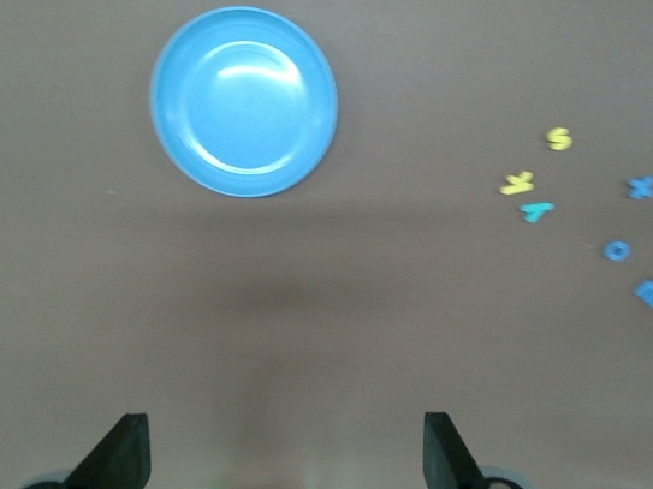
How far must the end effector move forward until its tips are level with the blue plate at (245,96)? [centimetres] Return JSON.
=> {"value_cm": 36.9}
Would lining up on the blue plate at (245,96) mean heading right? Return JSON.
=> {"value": false}
